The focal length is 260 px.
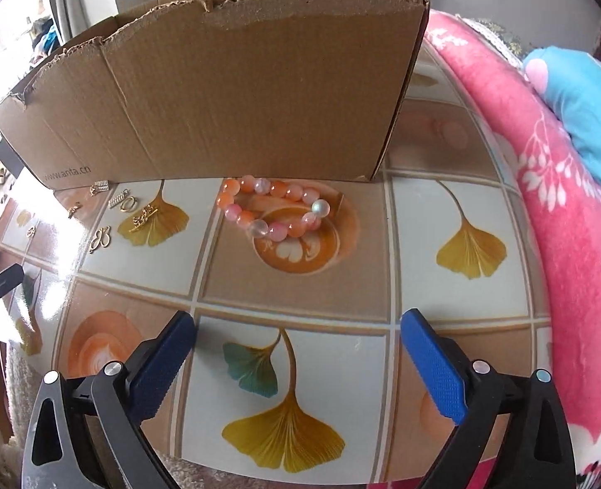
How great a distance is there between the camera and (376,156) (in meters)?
0.14

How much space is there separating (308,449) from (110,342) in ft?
0.37

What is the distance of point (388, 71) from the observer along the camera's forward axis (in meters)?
0.09

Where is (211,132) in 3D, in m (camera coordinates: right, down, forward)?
(-0.049, -0.061, 0.126)

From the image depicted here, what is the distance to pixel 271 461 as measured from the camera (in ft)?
0.27

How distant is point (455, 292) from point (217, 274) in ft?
0.41

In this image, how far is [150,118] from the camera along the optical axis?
0.372ft

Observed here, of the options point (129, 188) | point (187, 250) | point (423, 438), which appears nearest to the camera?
point (423, 438)

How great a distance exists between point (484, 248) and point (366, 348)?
0.10 metres

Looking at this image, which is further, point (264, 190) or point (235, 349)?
point (264, 190)

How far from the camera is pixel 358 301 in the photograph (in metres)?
0.12

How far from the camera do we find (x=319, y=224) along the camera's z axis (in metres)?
0.14

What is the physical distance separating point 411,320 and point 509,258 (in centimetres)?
9.2

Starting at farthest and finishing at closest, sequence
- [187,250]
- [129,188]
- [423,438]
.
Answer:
1. [129,188]
2. [187,250]
3. [423,438]

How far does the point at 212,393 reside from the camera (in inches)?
3.80

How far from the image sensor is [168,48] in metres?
0.08

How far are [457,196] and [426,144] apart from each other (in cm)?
4.9

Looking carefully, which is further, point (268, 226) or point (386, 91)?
point (268, 226)

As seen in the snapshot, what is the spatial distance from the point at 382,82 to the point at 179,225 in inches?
5.08

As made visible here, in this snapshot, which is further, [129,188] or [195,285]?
[129,188]

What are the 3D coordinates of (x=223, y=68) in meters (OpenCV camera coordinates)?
(-0.034, -0.078, 0.091)

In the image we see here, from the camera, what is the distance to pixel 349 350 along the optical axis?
108mm

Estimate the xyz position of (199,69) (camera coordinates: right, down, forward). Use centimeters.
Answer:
(-4.5, -7.9, 9.0)
